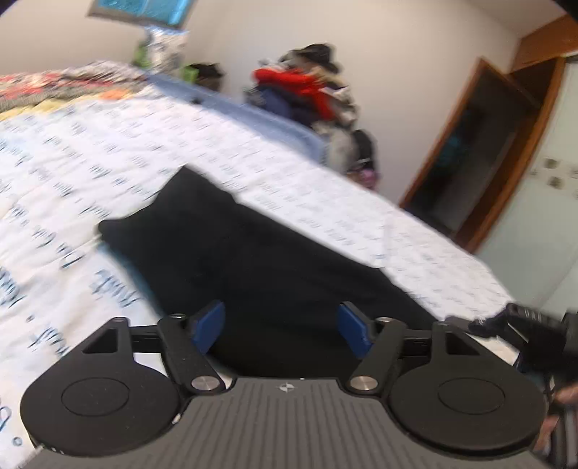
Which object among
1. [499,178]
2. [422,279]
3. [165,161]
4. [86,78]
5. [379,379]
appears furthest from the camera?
[499,178]

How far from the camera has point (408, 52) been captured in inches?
73.85

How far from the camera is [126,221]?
0.229 meters

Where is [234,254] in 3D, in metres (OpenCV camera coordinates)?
(-0.051, 0.012, 0.267)

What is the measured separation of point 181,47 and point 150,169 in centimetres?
225.5

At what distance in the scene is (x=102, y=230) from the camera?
208mm

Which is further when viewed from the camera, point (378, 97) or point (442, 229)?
point (442, 229)

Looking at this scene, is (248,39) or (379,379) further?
(248,39)

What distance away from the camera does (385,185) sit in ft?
8.111

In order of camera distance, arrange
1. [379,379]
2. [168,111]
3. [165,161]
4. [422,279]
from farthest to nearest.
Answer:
[168,111] → [422,279] → [165,161] → [379,379]

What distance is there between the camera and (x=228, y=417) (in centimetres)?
4.7

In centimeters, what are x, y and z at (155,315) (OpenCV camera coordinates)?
(-9.5, 5.3, 17.6)

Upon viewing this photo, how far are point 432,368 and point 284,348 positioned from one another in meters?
0.159

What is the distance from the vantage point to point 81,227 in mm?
201

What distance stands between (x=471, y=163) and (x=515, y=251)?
2.882 meters

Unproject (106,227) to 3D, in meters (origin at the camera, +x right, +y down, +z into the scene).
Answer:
(-0.167, -0.014, 0.212)

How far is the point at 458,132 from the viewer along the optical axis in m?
3.078

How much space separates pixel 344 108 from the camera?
6.486 ft

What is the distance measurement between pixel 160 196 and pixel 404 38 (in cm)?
274.2

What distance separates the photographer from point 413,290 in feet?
1.254

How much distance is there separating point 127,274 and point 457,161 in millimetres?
4204

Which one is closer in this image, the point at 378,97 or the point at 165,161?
the point at 165,161

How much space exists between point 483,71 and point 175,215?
3029 millimetres
